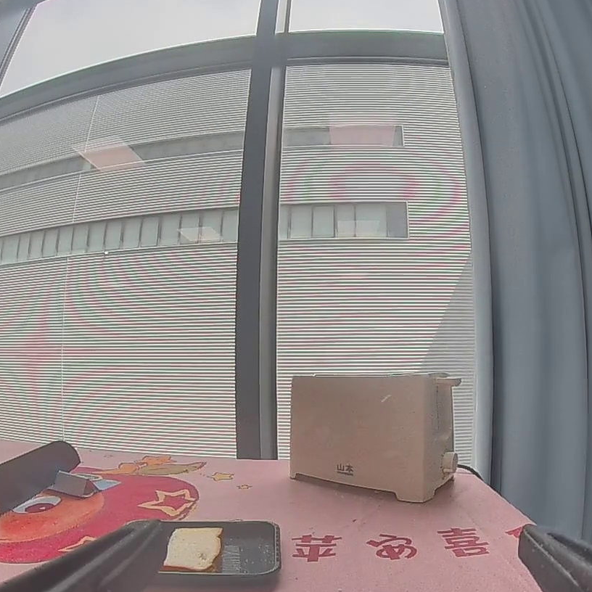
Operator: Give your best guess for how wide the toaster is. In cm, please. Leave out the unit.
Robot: 15.1
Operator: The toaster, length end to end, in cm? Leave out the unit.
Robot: 23.7
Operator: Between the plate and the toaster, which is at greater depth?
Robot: toaster
